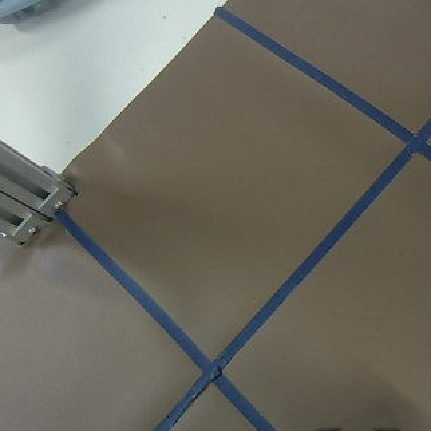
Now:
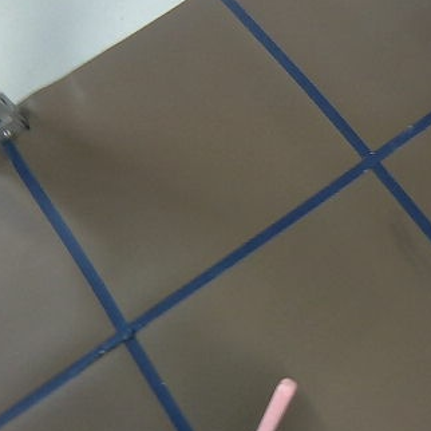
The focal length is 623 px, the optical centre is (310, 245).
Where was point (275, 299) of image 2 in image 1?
[352, 305]
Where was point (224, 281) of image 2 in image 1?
[297, 299]
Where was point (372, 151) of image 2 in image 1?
[415, 134]
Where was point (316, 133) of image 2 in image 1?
[354, 129]
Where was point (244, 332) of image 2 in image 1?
[328, 345]
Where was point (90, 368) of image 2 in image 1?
[185, 414]
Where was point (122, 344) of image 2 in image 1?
[211, 384]
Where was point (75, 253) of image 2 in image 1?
[147, 304]
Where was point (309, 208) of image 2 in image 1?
[365, 205]
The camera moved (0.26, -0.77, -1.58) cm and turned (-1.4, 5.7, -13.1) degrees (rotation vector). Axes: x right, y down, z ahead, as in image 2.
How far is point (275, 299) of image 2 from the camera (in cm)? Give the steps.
Match in image 1: (352, 305)
Lens distortion: small
With the camera's turn undone = (352, 305) rotated by (1.4, -5.7, 13.1) degrees = (278, 291)
Disparity in y = 291 - 299 = -8 px, too small to triangulate
Estimated depth ≈ 48.8 cm
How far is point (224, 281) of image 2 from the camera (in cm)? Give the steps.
Match in image 1: (297, 299)
Lens distortion: small
With the camera's turn undone = (297, 299) rotated by (1.4, -5.7, 13.1) degrees = (225, 273)
Disparity in y = 273 - 281 = -8 px, too small to triangulate
Estimated depth ≈ 49.5 cm
